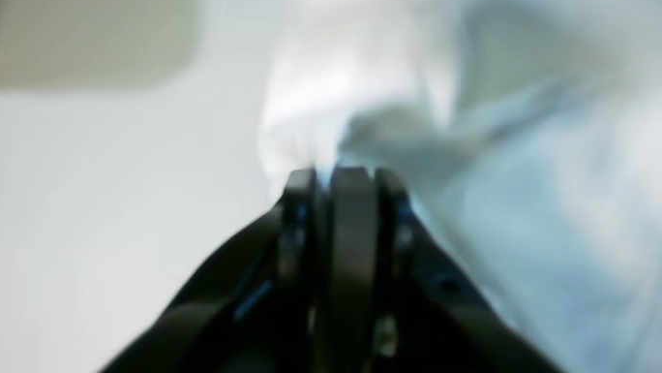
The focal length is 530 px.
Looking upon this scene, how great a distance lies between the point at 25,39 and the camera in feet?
1.12

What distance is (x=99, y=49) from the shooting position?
13.38 inches

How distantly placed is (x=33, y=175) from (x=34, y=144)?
0.02 m

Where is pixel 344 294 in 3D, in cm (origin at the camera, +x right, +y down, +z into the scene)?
(0.2, 2.0, 9.5)

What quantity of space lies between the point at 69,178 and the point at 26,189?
2.4 centimetres

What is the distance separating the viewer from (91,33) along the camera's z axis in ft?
1.13

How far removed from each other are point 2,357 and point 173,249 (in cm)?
10.0

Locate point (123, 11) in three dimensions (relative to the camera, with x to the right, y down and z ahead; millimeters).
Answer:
(-133, -112, 353)

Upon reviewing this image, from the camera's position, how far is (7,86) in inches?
12.91

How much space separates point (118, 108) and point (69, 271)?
3.99 inches

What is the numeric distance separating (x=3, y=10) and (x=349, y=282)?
35.4 cm

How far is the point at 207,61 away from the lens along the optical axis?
0.34m

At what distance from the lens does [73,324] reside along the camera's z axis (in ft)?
0.90

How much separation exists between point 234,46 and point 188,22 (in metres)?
0.04

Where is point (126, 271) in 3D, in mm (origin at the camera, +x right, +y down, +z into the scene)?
(-110, 46, 284)

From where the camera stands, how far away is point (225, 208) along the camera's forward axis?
0.976 ft

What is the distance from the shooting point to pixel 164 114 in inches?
12.70

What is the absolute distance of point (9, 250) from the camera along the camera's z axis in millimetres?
289
